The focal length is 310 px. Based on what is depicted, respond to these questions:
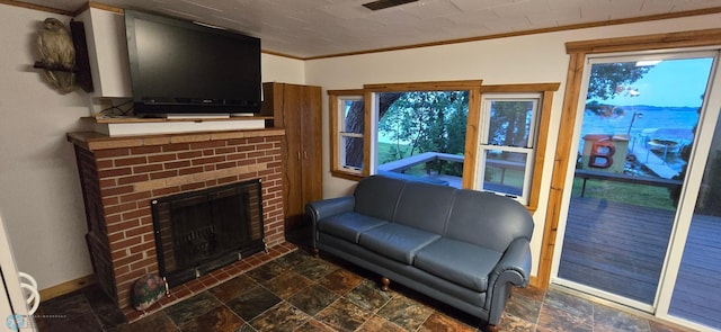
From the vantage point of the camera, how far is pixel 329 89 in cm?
390

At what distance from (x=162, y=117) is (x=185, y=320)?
1553 mm

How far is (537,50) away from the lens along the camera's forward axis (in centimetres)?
249

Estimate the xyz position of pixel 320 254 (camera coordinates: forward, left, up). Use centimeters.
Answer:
(324, 42, -94)

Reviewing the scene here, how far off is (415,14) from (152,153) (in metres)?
2.23

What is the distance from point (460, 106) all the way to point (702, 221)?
375 centimetres

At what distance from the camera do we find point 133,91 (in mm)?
2189

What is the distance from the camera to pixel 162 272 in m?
2.56

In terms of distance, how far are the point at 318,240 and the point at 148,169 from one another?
160 centimetres

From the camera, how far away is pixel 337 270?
295 cm

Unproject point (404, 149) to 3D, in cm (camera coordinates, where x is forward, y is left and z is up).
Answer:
(600, -87, 33)

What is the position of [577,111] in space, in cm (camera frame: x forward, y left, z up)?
(243, -172, 43)

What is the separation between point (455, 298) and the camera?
2234 mm

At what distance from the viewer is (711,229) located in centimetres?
219

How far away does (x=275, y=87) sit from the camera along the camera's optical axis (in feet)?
11.1

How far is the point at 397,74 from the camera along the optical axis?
3320mm

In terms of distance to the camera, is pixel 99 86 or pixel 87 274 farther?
pixel 87 274

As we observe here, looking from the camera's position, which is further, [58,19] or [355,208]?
[355,208]

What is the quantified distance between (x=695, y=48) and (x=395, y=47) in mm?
2260

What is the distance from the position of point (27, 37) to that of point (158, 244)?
66.9 inches
